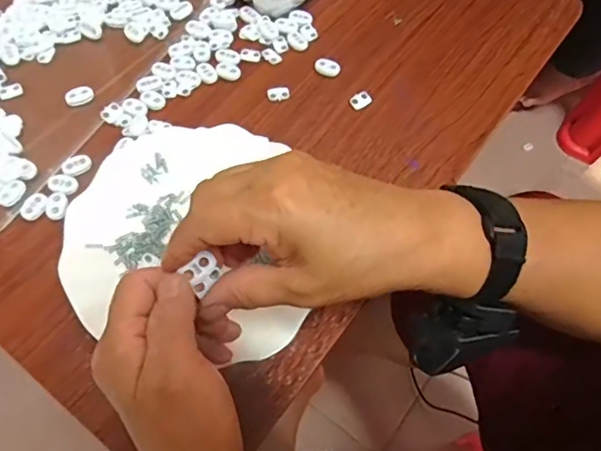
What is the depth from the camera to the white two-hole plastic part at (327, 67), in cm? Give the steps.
Edges: (314, 67), (340, 67)
Real size across the view: about 2.4 cm
Apparent size = 340 - 314 = 26 px
Focal length: about 540 px
Distance from the camera = focal length * real size / apparent size = 540 * 2.4 / 26 = 49.8 cm
